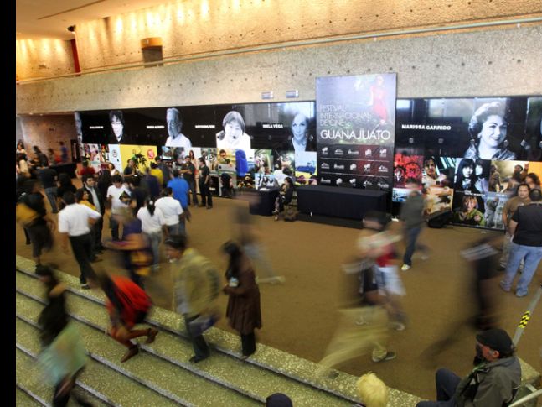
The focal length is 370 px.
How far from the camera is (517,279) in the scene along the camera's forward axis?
628 centimetres

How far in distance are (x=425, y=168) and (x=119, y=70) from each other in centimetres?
1319

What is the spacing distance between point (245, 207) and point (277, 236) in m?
3.46

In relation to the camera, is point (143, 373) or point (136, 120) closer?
point (143, 373)

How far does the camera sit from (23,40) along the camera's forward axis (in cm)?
2197

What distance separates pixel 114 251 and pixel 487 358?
4.90 meters

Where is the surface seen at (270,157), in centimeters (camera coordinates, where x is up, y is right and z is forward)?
(155, -2, 1245)

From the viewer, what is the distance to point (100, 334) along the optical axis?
566 cm

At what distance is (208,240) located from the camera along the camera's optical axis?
30.2 ft

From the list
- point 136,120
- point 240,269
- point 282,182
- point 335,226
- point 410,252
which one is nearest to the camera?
point 240,269

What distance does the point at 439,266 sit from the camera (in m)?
7.11

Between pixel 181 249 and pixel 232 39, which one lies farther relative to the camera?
pixel 232 39

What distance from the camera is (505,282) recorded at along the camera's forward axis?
5901mm

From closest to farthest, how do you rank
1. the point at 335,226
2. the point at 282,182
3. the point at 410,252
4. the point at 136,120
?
1. the point at 410,252
2. the point at 335,226
3. the point at 282,182
4. the point at 136,120

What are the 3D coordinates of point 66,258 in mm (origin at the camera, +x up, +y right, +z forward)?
(-1197, -4486, 8315)

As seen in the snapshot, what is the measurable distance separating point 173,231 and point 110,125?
466 inches

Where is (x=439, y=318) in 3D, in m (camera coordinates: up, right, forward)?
(-1.68, 2.46, 5.30)

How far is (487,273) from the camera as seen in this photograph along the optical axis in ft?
12.5

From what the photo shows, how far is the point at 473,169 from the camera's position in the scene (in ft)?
29.4

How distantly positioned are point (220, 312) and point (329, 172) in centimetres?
659

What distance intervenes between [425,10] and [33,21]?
1754cm

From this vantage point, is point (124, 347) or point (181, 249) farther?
point (124, 347)

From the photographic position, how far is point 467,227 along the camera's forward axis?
30.7 ft
